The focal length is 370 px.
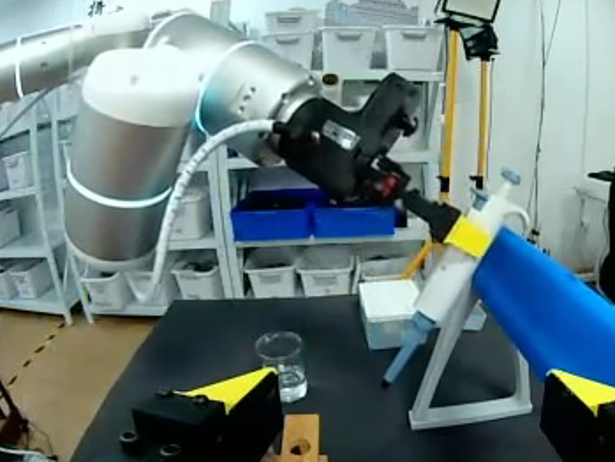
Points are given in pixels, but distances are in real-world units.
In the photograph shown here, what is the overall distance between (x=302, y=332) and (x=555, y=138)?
2.457m

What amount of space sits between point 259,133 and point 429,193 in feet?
7.008

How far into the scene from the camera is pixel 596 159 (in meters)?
2.156

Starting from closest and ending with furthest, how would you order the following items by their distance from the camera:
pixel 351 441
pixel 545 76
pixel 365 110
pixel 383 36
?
pixel 365 110
pixel 351 441
pixel 383 36
pixel 545 76

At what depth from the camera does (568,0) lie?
184.5 centimetres

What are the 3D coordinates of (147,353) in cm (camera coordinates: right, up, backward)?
(-31.3, -21.6, -62.5)

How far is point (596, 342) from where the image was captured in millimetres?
147

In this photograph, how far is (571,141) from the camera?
2152 millimetres

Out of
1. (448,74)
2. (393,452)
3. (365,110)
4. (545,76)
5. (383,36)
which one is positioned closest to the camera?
(365,110)

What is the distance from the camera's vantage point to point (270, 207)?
2.129m

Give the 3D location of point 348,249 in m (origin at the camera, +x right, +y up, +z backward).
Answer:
(0.247, -0.112, -2.268)

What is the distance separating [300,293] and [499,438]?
1.820 m

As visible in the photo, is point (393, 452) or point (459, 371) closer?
point (393, 452)

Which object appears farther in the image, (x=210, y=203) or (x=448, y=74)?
(x=210, y=203)

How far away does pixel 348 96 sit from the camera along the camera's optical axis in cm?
189.3

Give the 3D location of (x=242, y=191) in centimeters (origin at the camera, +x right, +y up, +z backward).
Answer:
(-42.0, 24.8, -233.5)

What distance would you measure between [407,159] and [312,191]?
74.8 centimetres

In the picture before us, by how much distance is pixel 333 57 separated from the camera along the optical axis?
68.44 inches

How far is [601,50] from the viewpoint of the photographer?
1.907m

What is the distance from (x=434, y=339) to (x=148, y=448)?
23.07 inches

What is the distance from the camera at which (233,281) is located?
2.072 m

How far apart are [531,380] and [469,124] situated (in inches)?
81.84

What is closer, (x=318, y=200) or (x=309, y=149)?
(x=309, y=149)
